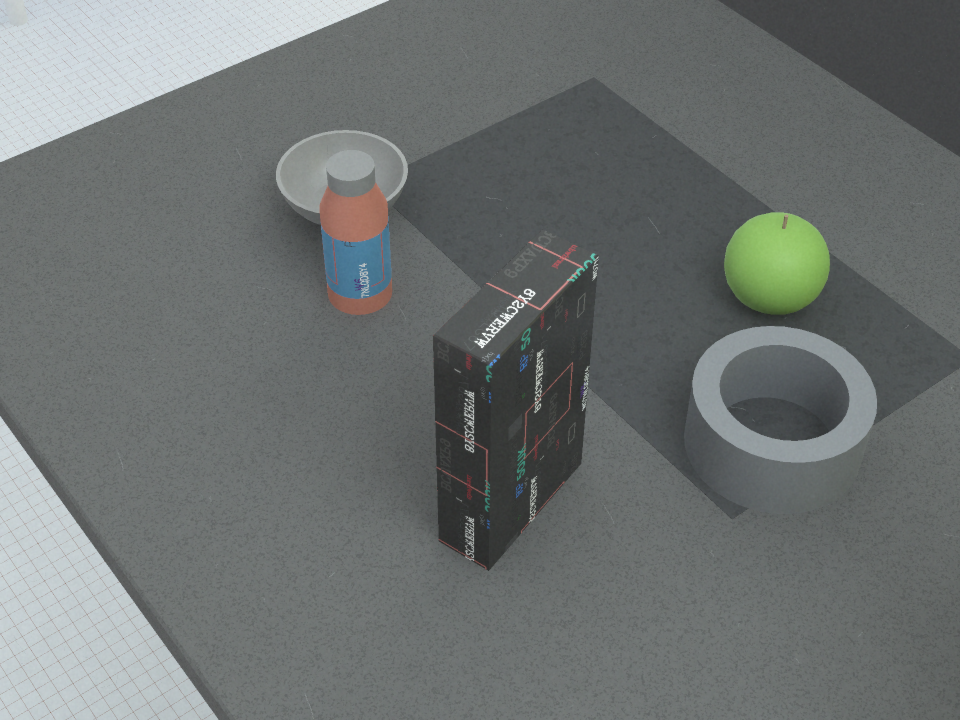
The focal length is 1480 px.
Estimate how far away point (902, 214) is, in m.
1.054
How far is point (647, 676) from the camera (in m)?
0.797
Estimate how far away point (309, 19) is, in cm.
228.1
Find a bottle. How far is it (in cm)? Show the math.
Pixel: (355, 235)
Edges: (322, 234), (388, 230)
Span in pixels = √((388 − 322)² + (234 − 230)²) = 66 px
Real span ≈ 4.3 cm
Depth = focal length × real span / span in pixels = 1480 × 4.3 / 66 = 96.4 cm
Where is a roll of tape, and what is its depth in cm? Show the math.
Pixel: (795, 380)
Edges: (763, 511), (796, 329)
Span in pixels = √((796 − 763)² + (511 − 329)²) = 185 px
Real span ≈ 11.7 cm
Depth = focal length × real span / span in pixels = 1480 × 11.7 / 185 = 93.6 cm
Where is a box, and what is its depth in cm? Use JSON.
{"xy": [512, 396], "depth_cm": 75.7}
